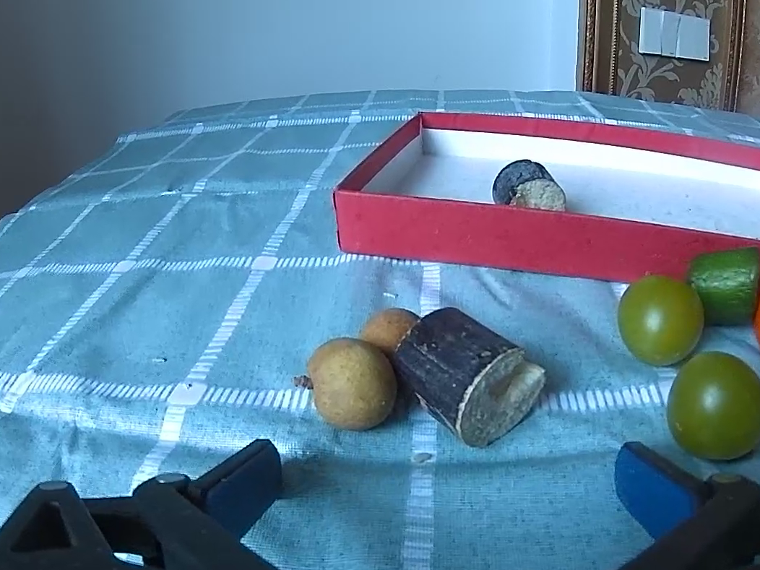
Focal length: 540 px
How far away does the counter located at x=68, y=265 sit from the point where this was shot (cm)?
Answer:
Approximately 27.5cm
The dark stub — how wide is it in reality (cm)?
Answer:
Approximately 3.2cm
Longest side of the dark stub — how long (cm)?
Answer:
Approximately 4.6cm
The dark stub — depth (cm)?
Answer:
Approximately 15.4cm
